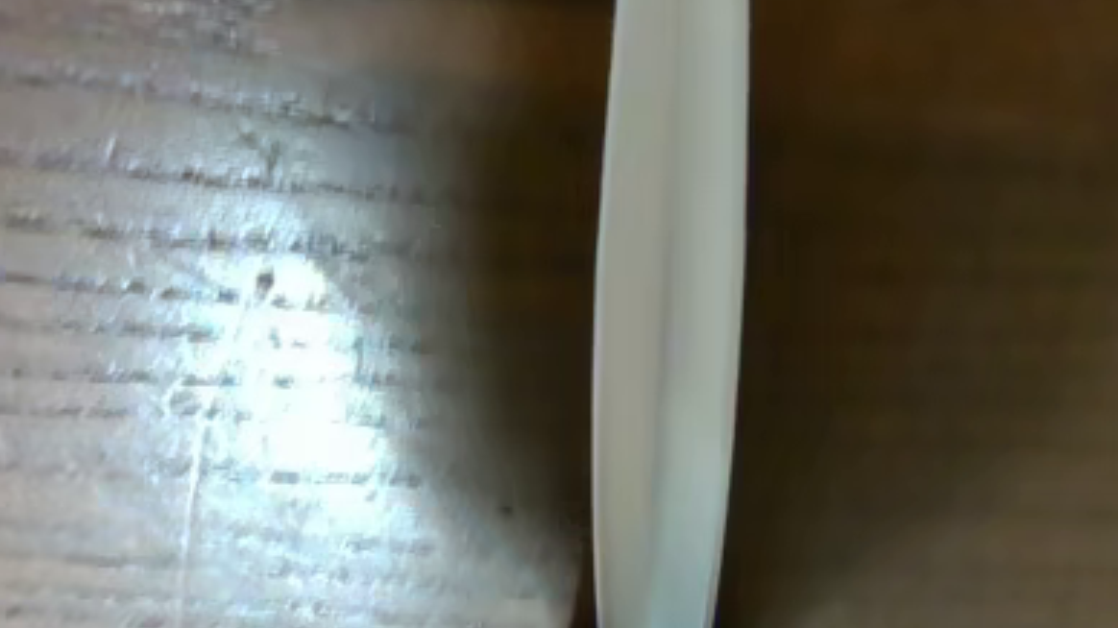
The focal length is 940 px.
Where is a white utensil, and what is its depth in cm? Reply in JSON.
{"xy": [672, 180], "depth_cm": 6.9}
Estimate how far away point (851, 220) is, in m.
0.072
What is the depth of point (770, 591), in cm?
9.1
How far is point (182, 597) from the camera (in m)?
0.091
